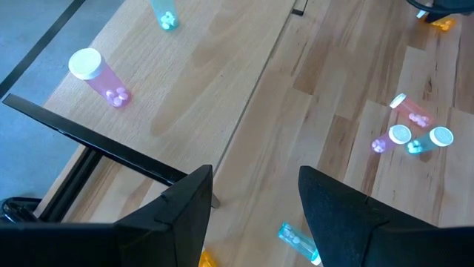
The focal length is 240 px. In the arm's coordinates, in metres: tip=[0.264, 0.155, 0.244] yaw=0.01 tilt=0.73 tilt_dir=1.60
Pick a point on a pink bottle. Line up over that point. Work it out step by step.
Pink bottle: at (89, 67)
Going straight down, the gripper lands at: (249, 215)
Error right in the image ~ -0.129 m
Error up in the image ~ 0.098 m
Image right, in the arm's axes = (cos(yaw), sin(yaw)) = (cos(0.01), sin(0.01)) = (1.000, 0.010)
Image up, in the arm's axes = (-sin(yaw), cos(yaw)) = (-0.010, 1.000)
Move = error right * image right + error up * image up = -0.129 * (1.000, 0.010) + 0.098 * (-0.010, 1.000) = (-0.130, 0.097) m
New position = tip + move = (0.264, 0.155) + (-0.130, 0.097) = (0.134, 0.252) m
Distance to move = sqrt((-0.130)**2 + 0.097**2) = 0.162 m
Lined up already (within 0.02 m)? 0.162 >= 0.02, so no
